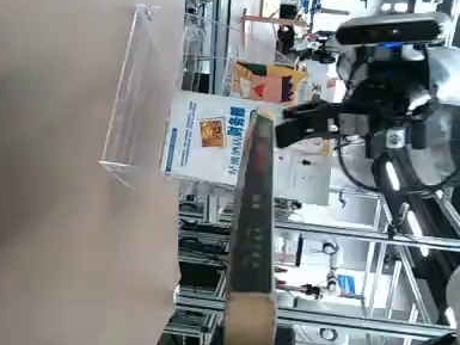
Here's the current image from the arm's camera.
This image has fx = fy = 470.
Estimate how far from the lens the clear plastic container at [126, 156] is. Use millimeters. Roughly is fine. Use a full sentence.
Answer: The z-distance from the camera to the clear plastic container at [126, 156] is 906 millimeters.
